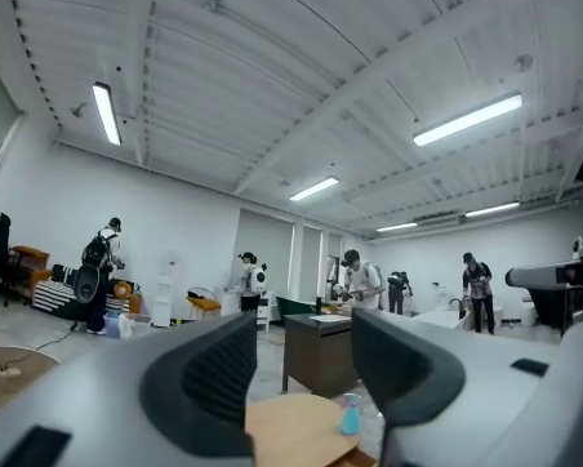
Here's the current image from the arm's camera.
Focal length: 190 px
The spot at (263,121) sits 208.8cm from the camera.
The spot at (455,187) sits 293.6cm from the camera.
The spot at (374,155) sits 247.4cm from the camera.
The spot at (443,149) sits 204.9cm from the camera.
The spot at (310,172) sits 313.3cm from the camera.
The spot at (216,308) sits 302.9cm from the camera.
